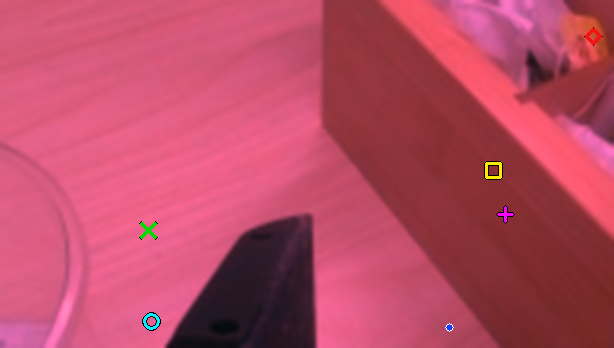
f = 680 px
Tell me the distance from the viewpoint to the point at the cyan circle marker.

21 centimeters.

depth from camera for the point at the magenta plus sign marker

17 centimeters.

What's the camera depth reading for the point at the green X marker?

23 centimeters.

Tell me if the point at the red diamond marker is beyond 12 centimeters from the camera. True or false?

True.

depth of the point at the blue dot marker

21 centimeters.

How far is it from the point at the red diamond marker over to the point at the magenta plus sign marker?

7 centimeters.

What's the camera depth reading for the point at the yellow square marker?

17 centimeters.

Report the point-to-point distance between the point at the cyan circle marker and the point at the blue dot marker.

9 centimeters.

